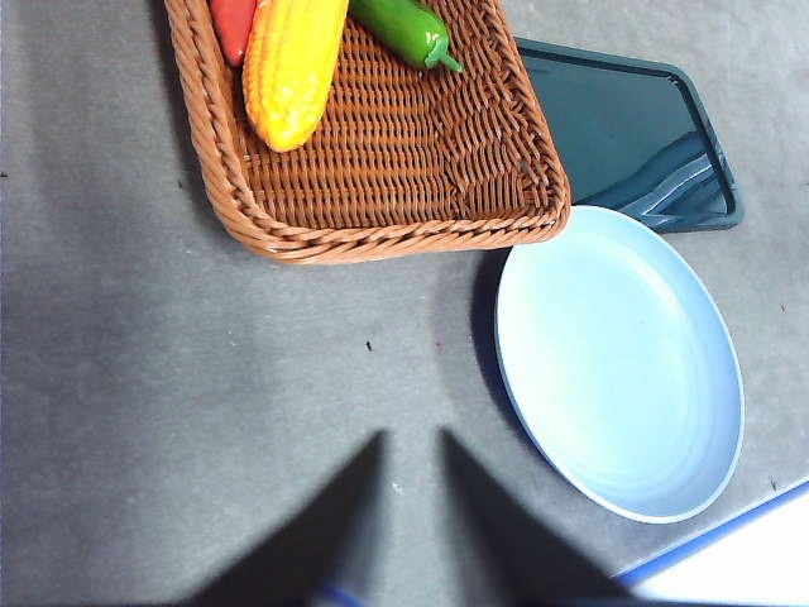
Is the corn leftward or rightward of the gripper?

left

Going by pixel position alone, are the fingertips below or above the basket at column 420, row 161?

below

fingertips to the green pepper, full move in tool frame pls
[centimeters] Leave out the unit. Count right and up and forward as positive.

(-0.6, +10.6, +27.8)

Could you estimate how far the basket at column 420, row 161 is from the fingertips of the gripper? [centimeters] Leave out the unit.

26.4

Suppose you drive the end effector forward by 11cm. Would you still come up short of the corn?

yes

